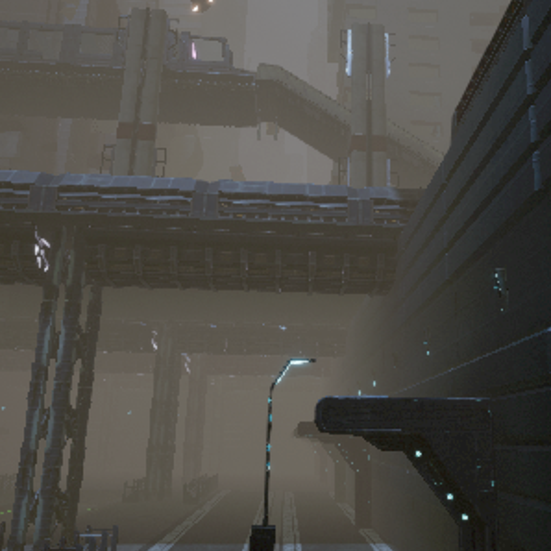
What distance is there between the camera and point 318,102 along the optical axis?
39.3 metres

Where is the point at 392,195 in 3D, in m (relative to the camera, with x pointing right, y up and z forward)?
(4.81, 3.23, 23.42)

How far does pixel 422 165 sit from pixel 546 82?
28899 millimetres

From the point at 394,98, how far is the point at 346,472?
32.9 meters

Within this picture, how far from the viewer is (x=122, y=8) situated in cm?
7497

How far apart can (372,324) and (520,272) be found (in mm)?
18716

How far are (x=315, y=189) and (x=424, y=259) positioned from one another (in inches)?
267

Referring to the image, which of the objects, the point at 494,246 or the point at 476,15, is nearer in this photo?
the point at 494,246

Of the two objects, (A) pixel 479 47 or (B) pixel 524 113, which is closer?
(B) pixel 524 113

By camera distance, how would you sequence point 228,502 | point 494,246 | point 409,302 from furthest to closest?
point 228,502 → point 409,302 → point 494,246

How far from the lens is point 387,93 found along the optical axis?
5358cm

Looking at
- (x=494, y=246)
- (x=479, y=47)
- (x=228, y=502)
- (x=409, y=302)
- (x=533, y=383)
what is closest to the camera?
(x=533, y=383)

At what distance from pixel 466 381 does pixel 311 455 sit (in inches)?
2647

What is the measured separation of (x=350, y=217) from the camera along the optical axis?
22.9 metres

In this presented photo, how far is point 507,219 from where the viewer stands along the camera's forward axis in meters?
11.3

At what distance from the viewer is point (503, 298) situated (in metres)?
11.8

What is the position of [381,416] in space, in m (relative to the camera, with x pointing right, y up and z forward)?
(2.18, -2.84, 11.67)

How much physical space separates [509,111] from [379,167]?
2445 cm

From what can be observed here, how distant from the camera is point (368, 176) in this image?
116 ft

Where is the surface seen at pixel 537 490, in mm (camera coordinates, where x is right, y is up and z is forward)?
(4385, -3591, 9394)

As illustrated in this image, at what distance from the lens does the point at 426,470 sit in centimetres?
1157

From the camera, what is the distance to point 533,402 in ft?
31.8

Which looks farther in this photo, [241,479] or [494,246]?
[241,479]
